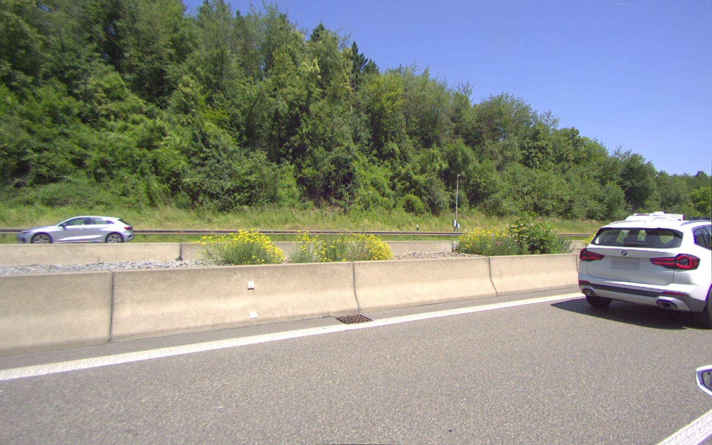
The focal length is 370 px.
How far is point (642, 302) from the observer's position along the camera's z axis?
5112 millimetres

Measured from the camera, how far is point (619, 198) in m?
75.7

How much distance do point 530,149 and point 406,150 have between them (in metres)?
25.2

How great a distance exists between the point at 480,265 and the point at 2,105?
116ft

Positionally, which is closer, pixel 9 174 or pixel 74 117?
pixel 9 174

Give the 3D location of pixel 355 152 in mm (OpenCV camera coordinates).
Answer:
(-325, -8120, 42826)

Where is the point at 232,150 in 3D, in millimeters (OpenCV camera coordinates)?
(-10822, -6187, 31245)

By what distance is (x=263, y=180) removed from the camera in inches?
1347

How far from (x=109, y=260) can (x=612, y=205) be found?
77499mm

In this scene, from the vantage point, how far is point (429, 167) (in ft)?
143

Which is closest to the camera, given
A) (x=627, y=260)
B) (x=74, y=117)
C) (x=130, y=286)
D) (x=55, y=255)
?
(x=130, y=286)

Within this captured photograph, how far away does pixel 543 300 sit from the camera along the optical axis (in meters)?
7.32

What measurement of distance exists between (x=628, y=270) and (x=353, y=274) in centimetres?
416

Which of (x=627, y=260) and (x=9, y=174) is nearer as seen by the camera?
(x=627, y=260)

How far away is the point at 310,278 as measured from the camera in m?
5.96

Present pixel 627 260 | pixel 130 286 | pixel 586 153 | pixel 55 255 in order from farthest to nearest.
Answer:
1. pixel 586 153
2. pixel 55 255
3. pixel 627 260
4. pixel 130 286

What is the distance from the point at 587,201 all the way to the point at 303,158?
163 feet

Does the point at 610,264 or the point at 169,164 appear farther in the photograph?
the point at 169,164

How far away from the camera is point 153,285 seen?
479cm

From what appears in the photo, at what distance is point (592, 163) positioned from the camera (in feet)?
218

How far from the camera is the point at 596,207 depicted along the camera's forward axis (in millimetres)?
60197

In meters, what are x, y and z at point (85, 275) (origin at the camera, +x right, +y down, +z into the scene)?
(-3.33, 0.59, 4.46)

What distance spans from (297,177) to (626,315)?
113 feet
